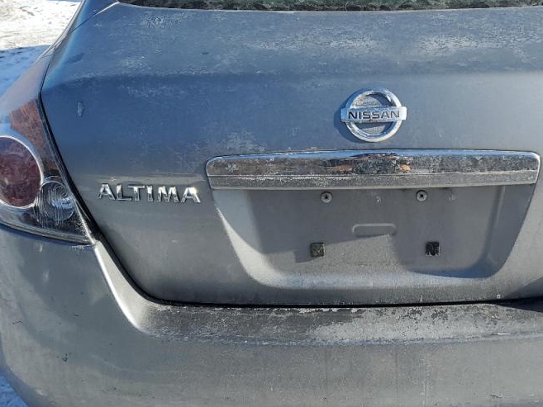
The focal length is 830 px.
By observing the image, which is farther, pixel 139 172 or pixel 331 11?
pixel 331 11

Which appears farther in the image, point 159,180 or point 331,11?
point 331,11

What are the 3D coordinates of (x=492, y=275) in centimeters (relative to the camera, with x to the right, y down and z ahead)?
(49, 16, 182)

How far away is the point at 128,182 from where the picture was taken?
182 cm

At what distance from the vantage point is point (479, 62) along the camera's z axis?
180 centimetres

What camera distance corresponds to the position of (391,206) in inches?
70.0

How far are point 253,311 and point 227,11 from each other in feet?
2.68

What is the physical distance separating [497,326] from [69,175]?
3.23ft

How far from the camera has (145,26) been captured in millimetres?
2157

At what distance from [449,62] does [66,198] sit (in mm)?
895

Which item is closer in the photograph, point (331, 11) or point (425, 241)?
point (425, 241)

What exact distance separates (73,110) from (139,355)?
0.55 meters

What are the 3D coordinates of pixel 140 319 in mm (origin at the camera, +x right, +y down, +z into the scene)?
(-281, 250, 1874)

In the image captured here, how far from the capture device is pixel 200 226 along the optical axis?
71.8 inches

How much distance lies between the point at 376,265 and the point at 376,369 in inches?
8.9

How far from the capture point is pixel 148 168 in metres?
1.80

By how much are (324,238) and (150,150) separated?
0.42 meters

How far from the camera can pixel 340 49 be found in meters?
1.90

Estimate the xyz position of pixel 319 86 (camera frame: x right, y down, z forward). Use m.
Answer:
(0.10, -0.25, 1.78)

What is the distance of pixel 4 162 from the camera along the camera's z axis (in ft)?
6.46

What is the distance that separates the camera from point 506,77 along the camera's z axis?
1755 mm
